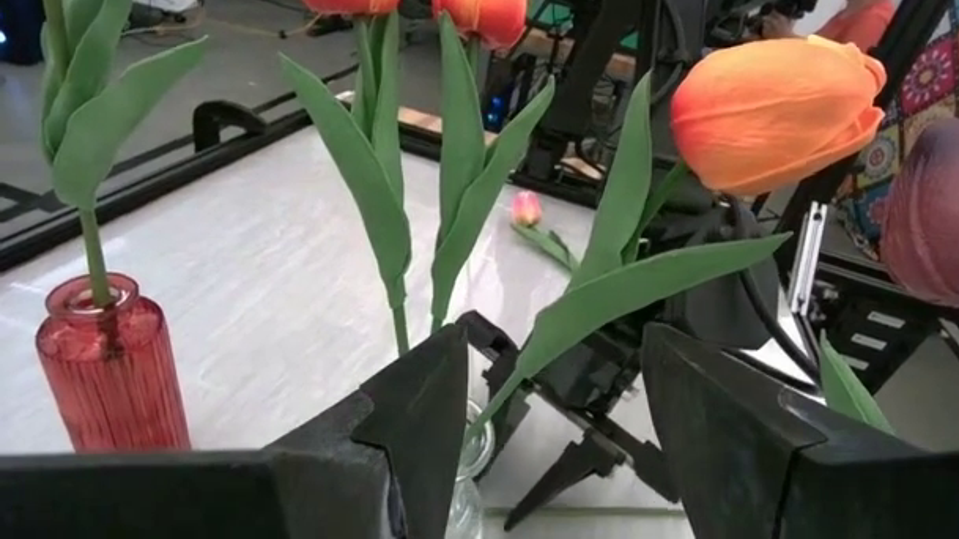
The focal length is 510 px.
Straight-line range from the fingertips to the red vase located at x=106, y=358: 24.5cm.
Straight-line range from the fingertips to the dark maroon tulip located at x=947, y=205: 9.1cm.
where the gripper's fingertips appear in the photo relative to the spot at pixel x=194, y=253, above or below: Below.
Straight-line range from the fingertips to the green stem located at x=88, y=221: 21.1cm.
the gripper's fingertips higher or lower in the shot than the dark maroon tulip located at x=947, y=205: Lower.
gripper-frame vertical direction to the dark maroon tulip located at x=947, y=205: Up.
